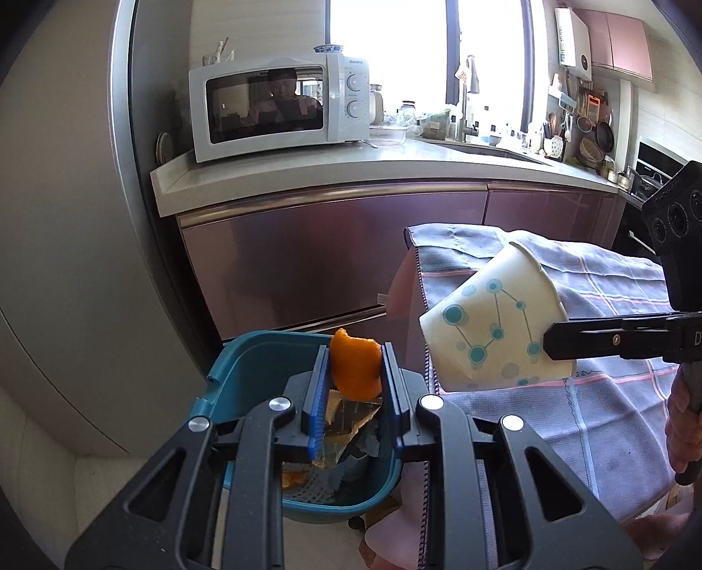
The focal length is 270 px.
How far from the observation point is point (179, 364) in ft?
1.481

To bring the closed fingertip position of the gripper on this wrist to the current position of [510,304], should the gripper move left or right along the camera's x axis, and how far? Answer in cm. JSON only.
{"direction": "right", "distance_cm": 8.3}

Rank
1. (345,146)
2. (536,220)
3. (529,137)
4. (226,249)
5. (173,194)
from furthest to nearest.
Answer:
(529,137) → (536,220) → (345,146) → (226,249) → (173,194)

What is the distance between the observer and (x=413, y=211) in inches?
22.48

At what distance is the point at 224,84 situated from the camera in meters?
0.438

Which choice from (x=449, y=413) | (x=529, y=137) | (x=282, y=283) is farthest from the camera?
(x=529, y=137)

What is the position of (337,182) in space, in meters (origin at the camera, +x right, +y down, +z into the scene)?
(-0.032, -0.185, 0.476)

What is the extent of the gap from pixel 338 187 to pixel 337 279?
0.208 m

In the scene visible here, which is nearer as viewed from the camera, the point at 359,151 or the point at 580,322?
the point at 580,322

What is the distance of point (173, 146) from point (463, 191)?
2.292ft

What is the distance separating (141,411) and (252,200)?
0.610 metres

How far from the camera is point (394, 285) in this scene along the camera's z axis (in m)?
0.519

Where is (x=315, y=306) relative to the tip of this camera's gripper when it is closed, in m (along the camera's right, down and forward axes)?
(-0.091, 0.021, 0.494)

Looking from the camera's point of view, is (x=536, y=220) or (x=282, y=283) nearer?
(x=282, y=283)

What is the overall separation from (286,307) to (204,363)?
0.238 metres

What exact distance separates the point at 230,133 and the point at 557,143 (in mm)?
1861

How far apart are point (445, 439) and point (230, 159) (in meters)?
0.697

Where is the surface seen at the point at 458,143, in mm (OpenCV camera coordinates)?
(460, -613, 1011)

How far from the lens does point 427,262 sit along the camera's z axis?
309 millimetres

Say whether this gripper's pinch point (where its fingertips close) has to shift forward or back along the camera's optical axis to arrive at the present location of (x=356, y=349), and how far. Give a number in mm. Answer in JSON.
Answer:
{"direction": "back", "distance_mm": 21}

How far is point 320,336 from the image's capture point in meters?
0.296

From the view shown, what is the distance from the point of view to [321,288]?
60.1cm

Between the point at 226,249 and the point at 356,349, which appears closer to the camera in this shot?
the point at 356,349

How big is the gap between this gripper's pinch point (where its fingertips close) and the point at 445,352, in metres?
0.048

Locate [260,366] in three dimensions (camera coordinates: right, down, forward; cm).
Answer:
(-11.5, 10.3, 30.6)

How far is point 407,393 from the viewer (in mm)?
91

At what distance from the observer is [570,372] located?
0.102 metres
